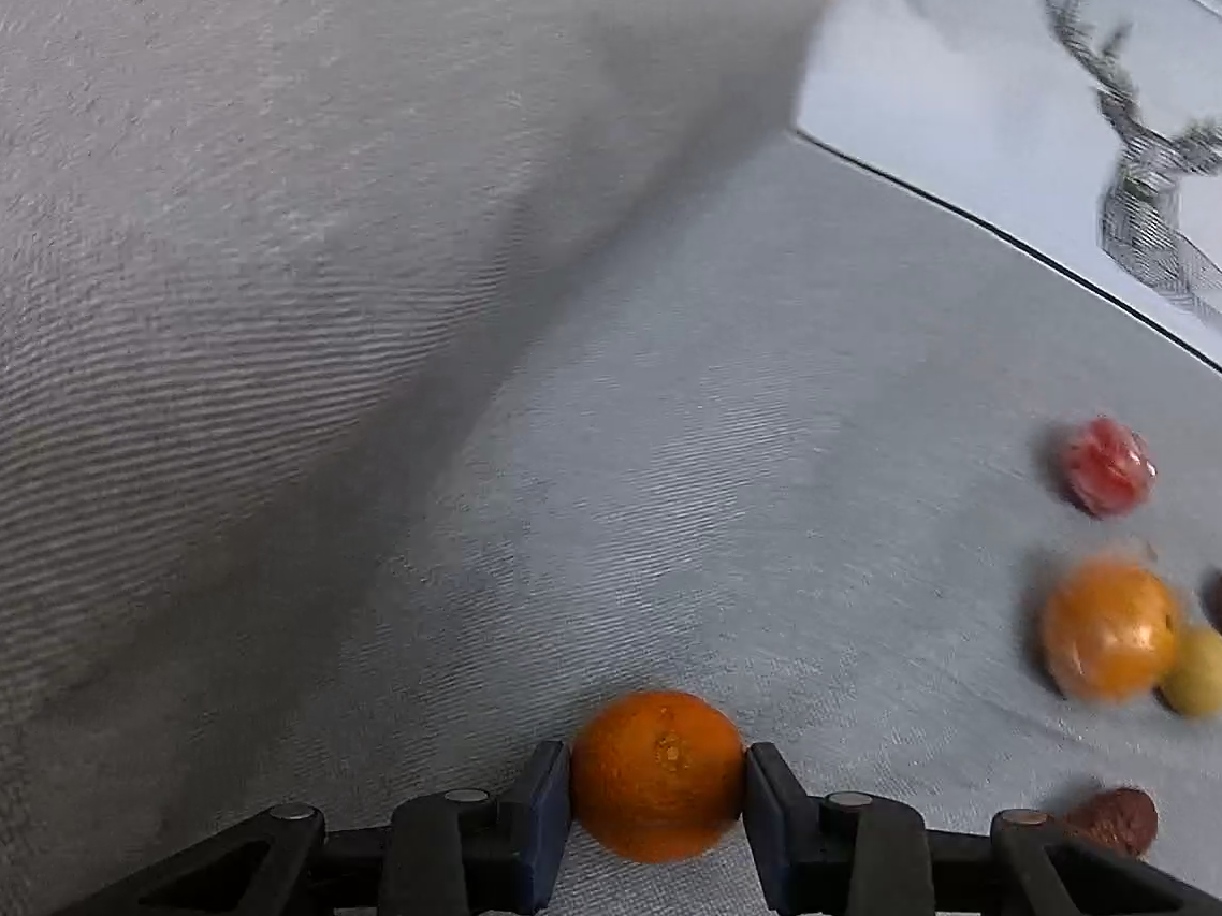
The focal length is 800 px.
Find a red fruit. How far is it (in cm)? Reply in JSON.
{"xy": [1105, 464], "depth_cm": 21.8}
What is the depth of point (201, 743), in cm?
10.9
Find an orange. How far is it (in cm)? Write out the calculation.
Pixel: (658, 764)
Endpoints: (657, 692), (657, 861)
Size in pixels = 861 - 692 = 169 px
True size: about 3.3 cm
Depth = focal length * true size / size in pixels = 800 * 3.3 / 169 = 15.6 cm
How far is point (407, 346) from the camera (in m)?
0.11
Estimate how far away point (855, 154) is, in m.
0.30
